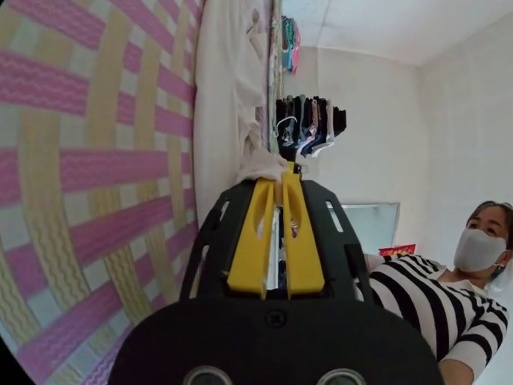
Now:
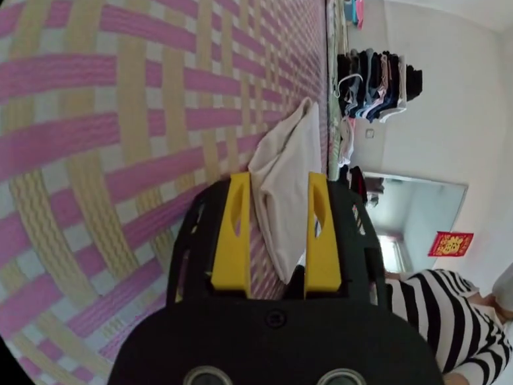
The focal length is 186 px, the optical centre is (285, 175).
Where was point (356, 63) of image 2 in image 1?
[291, 107]
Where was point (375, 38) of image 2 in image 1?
[307, 84]
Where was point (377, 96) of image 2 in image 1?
[309, 134]
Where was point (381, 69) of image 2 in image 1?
[312, 111]
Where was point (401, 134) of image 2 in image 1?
[332, 166]
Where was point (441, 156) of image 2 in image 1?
[371, 182]
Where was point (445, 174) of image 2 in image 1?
[377, 197]
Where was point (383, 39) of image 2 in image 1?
[314, 85]
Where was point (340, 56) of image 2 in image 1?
[278, 101]
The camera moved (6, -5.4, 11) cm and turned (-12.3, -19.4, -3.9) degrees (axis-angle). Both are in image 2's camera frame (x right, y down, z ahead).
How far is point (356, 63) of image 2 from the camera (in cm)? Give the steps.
Match in image 1: (291, 107)
Lens distortion: too large to triangulate
Depth by eye ≈ 87.4 cm
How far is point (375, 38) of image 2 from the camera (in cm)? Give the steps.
Match in image 1: (307, 84)
Lens distortion: too large to triangulate
Depth by eye ≈ 200.2 cm
